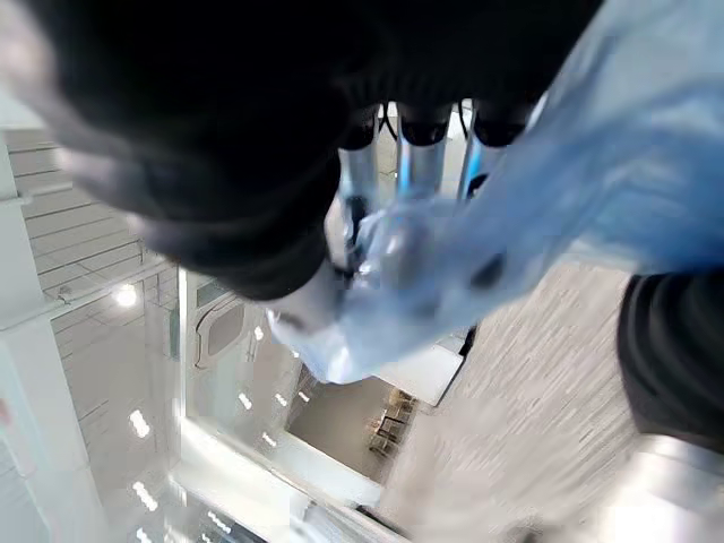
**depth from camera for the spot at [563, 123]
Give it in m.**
Roughly 0.064 meters.

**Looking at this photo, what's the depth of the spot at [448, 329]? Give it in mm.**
Its depth is about 82 millimeters.

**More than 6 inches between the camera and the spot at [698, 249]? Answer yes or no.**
No.

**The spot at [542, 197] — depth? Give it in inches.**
2.7 inches, roughly.

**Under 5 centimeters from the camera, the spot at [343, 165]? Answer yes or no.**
No.

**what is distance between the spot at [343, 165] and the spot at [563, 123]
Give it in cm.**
Looks like 5.5 centimeters.

